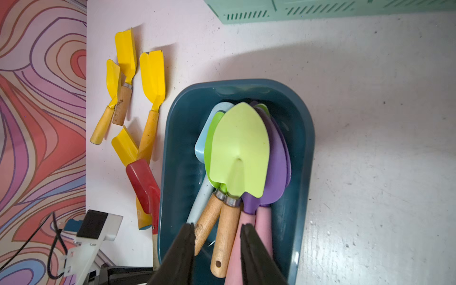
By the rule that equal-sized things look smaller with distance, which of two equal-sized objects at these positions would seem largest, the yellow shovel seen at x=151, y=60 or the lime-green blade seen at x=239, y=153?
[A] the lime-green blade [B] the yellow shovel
A

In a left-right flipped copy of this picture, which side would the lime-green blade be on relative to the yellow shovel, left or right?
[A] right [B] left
B

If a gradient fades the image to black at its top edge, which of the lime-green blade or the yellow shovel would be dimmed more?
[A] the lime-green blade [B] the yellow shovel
B

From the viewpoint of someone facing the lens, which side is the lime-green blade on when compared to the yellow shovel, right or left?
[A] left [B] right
A

